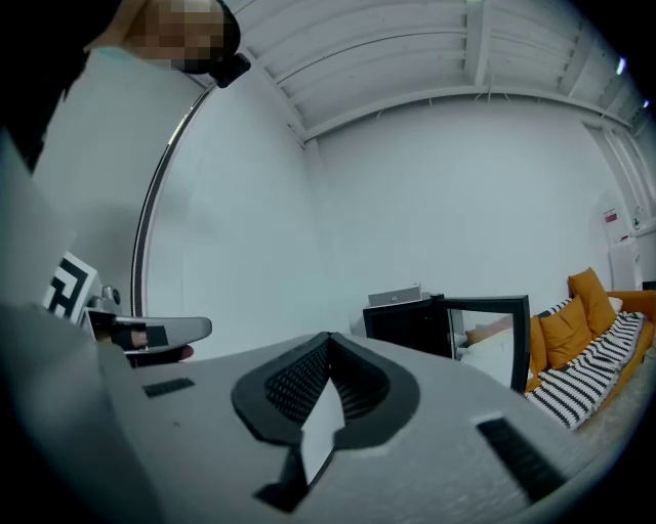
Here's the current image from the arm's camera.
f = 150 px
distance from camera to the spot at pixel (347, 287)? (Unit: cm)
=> 114.1
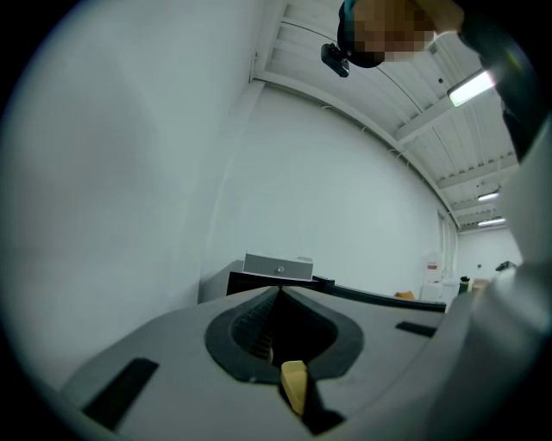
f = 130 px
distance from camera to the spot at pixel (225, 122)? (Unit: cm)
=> 80.6
